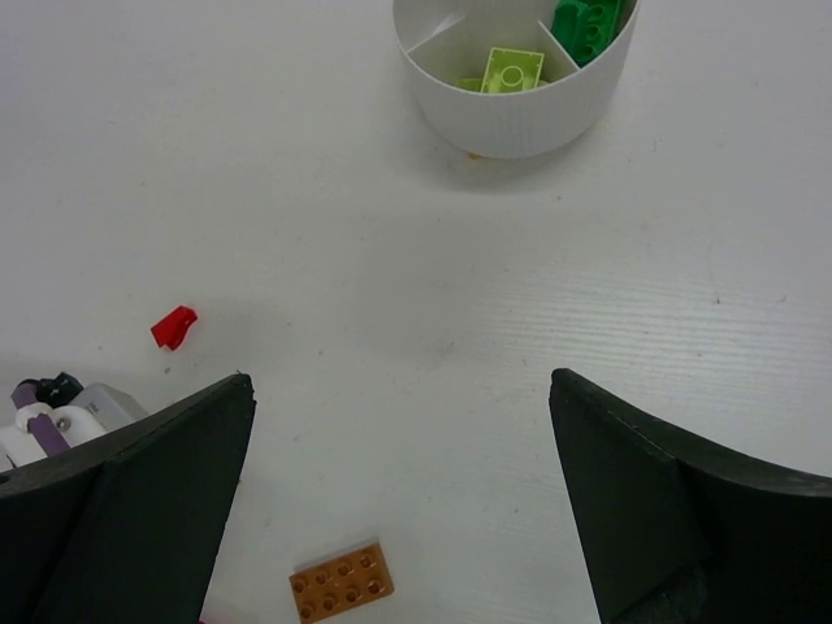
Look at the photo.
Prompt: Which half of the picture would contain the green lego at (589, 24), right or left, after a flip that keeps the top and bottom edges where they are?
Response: left

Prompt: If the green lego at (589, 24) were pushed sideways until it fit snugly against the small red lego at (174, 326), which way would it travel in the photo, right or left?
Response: left

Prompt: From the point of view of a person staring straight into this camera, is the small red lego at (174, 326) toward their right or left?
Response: right

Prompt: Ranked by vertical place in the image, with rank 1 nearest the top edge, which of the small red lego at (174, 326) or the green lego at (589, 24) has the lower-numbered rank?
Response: the green lego

